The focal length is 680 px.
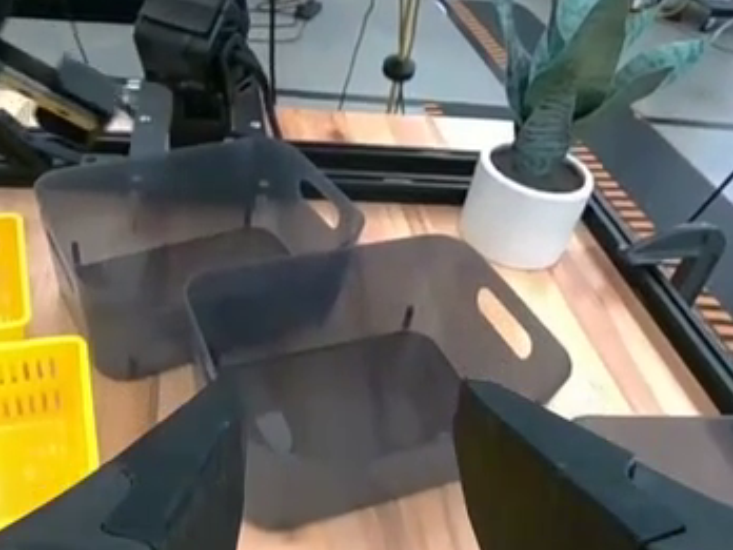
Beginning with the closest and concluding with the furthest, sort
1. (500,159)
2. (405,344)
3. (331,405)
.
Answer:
(331,405) < (405,344) < (500,159)

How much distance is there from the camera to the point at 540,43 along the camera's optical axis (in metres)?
0.50

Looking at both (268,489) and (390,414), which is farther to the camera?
(390,414)

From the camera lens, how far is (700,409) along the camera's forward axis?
0.50 meters

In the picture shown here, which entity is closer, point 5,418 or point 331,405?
point 5,418

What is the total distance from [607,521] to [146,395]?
0.39m

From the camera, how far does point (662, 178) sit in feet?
8.28

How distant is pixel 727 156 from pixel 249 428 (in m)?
2.80

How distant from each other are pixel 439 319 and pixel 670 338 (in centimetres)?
19.3

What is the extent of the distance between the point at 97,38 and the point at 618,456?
2.941 feet

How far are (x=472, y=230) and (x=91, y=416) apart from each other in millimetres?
370

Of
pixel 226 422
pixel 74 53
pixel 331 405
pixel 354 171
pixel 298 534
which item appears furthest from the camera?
pixel 74 53

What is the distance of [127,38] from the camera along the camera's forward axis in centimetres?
83.7

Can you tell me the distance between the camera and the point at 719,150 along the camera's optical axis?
279.1 centimetres

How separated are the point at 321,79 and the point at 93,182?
2.35 meters

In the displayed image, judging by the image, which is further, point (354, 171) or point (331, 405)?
point (354, 171)

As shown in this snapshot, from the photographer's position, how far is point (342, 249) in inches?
16.99

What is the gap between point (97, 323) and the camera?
39.2 cm

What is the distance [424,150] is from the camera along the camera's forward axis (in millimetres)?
682

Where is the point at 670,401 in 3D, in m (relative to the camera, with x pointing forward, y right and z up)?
(0.500, 0.211, -0.089)

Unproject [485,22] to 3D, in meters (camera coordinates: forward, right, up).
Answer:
(3.510, 0.586, 1.268)

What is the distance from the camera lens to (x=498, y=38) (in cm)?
333.9

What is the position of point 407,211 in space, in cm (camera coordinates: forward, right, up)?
(62.7, 3.5, 5.7)
